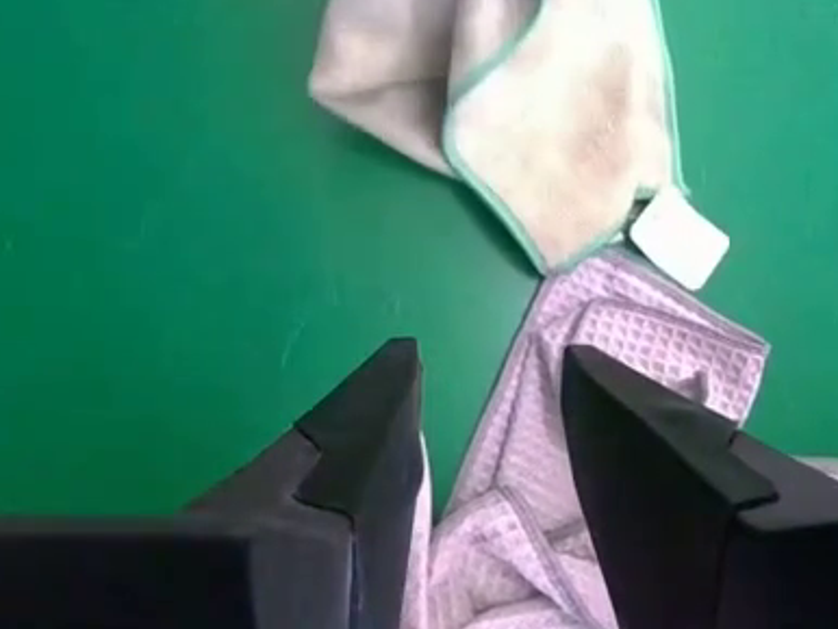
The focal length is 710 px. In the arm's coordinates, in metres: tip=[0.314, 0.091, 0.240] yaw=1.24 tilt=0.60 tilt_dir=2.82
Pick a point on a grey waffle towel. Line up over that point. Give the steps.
Grey waffle towel: at (537, 426)
Spot straight below the gripper: (447, 405)
Gap right in the image ≈ 0.042 m
Gap up in the image ≈ -0.010 m
Image right, in the arm's axes = (cos(yaw), sin(yaw)) = (cos(1.24), sin(1.24)) = (0.325, 0.946)
Image up, in the arm's axes = (-sin(yaw), cos(yaw)) = (-0.946, 0.325)
Move = gap right * image right + gap up * image up = 0.042 * (0.325, 0.946) + (-0.010) * (-0.946, 0.325) = (0.023, 0.036) m
Goal = tip + move = (0.314, 0.091) + (0.023, 0.036) = (0.337, 0.127) m
Distance to move = sqrt(0.023^2 + 0.036^2) = 0.043 m
Lined up already (within 0.02 m)? 0.043 >= 0.02, so no
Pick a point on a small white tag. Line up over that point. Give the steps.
Small white tag: at (680, 244)
Spot straight below the gripper: (447, 405)
Gap right in the image ≈ 0.117 m
Gap up in the image ≈ 0.079 m
Image right, in the arm's axes = (cos(yaw), sin(yaw)) = (cos(1.24), sin(1.24)) = (0.325, 0.946)
Image up, in the arm's axes = (-sin(yaw), cos(yaw)) = (-0.946, 0.325)
Move = gap right * image right + gap up * image up = 0.117 * (0.325, 0.946) + 0.079 * (-0.946, 0.325) = (-0.037, 0.136) m
Goal = tip + move = (0.314, 0.091) + (-0.037, 0.136) = (0.277, 0.227) m
Distance to move = sqrt((-0.037)^2 + 0.136^2) = 0.141 m
Lined up already (within 0.02 m)? 0.141 >= 0.02, so no
